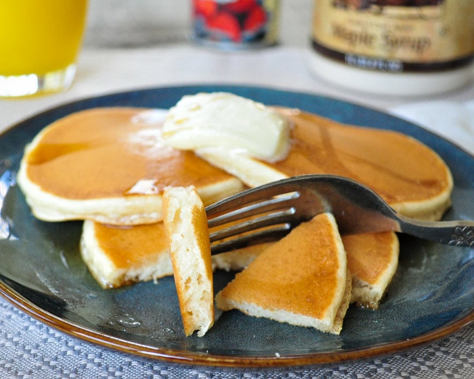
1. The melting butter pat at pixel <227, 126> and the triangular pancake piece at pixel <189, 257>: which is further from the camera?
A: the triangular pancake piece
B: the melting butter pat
B
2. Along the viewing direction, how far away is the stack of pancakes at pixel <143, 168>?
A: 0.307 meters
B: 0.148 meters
A
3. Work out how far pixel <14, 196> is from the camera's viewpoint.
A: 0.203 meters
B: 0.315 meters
B
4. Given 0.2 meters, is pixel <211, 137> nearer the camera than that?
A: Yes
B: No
B
